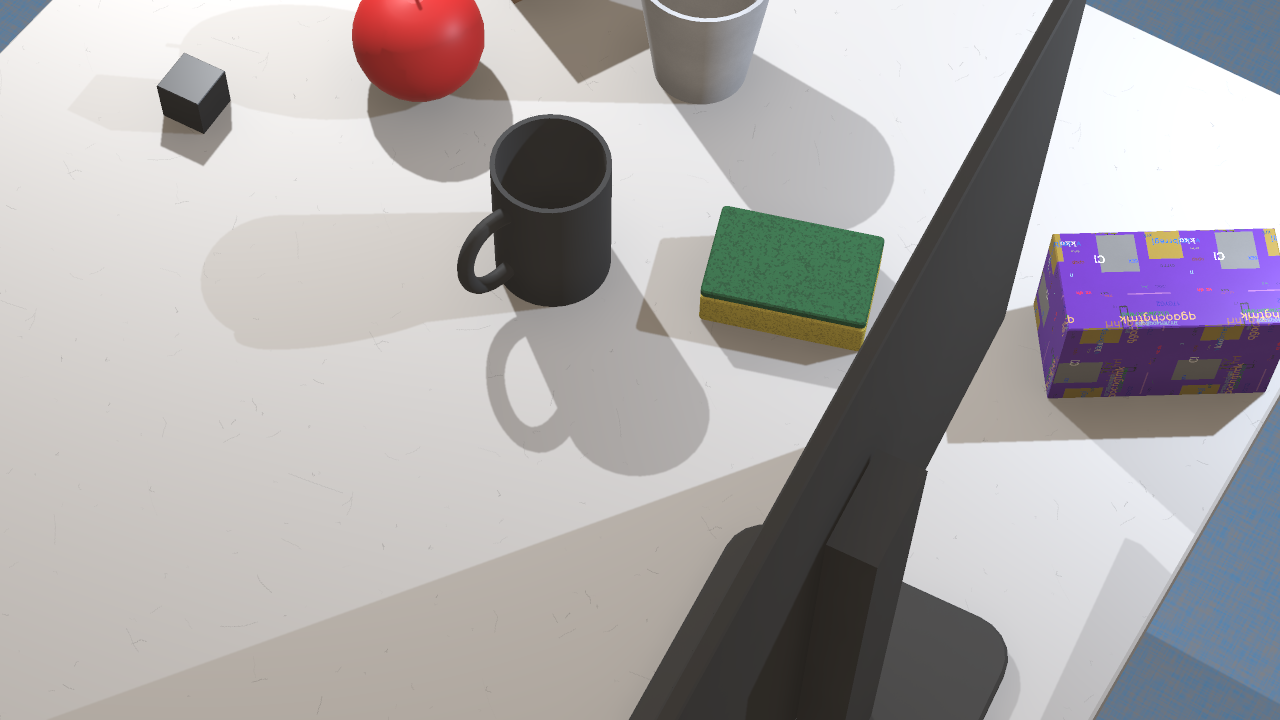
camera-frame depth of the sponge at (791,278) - 1.48 m
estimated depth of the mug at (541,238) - 1.44 m
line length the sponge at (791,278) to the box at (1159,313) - 0.21 m
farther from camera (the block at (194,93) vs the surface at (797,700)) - The block at (194,93)
